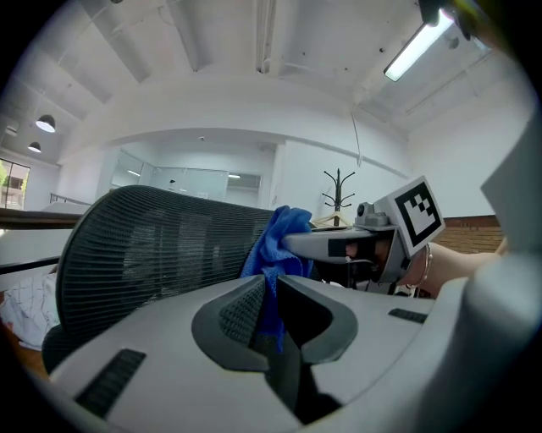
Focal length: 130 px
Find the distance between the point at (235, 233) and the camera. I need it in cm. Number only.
18
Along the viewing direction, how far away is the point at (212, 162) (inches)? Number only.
125
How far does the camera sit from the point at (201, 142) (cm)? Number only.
290
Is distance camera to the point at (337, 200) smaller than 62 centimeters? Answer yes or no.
No
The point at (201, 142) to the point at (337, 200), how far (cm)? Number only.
349
